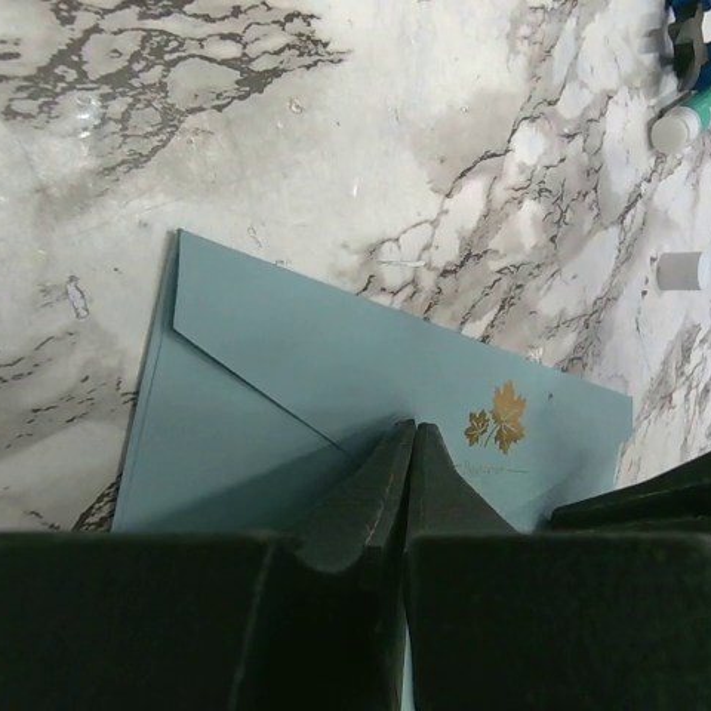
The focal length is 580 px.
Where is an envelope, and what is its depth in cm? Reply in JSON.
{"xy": [279, 374], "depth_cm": 12.2}
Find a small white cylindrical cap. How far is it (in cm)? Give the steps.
Location: (680, 270)
Edges: (656, 271), (710, 271)
Span in the image = 710 − 656 = 54 px
True span ≈ 2.7 cm
Distance = focal length × true span ÷ span in the image = 580 × 2.7 ÷ 54 = 29.0 cm
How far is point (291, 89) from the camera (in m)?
0.120
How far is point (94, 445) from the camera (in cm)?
9.6
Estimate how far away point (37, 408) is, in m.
0.089
